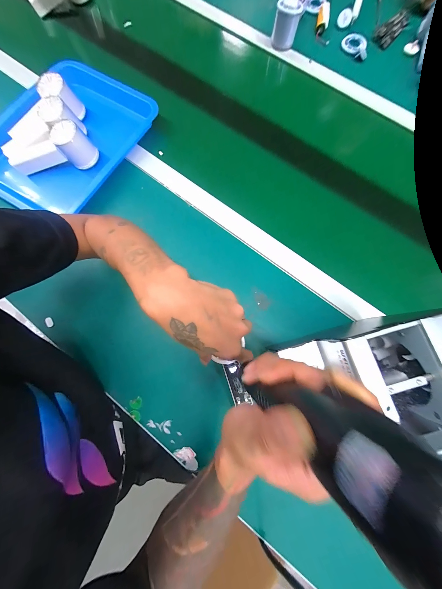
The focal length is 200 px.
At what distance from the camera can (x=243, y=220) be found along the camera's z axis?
390mm

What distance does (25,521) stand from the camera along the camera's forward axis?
0.165 m

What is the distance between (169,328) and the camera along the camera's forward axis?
19.4 centimetres

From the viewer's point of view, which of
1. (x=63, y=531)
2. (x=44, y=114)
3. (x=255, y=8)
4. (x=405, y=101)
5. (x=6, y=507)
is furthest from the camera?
(x=255, y=8)

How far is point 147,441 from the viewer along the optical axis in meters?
0.456

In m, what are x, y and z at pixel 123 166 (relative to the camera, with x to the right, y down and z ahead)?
(-0.204, -0.267, 0.426)

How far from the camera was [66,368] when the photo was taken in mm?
275

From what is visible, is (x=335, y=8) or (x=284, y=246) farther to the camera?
(x=335, y=8)

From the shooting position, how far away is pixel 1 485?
164 millimetres

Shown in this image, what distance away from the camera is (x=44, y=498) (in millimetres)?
185

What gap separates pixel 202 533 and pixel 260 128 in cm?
67.1

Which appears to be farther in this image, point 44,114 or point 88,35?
point 88,35

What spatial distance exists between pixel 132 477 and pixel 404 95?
1.062 metres

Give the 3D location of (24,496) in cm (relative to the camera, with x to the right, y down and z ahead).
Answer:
(-16.7, 17.1, 17.3)

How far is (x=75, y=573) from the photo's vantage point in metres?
0.180

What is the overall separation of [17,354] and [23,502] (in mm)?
133

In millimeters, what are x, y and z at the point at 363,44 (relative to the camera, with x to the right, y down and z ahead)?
(344, -604, 494)

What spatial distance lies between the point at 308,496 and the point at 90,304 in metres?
0.403

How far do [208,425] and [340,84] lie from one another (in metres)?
0.787

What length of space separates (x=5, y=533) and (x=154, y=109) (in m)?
0.606

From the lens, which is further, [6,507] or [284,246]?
[284,246]

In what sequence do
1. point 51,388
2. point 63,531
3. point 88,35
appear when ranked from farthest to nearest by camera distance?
point 88,35 > point 51,388 > point 63,531

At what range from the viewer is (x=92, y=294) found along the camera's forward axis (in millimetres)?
381
